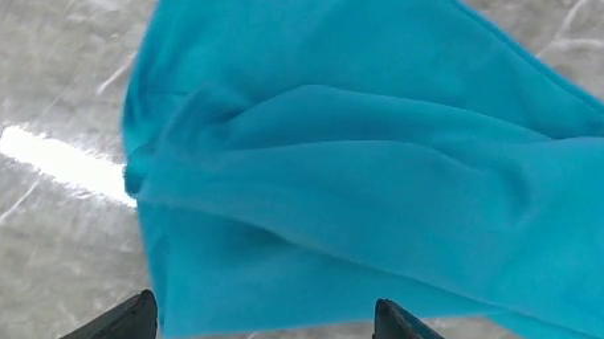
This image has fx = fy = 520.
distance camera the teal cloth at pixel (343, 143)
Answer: 21 cm
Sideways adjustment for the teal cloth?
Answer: Right: 3 cm
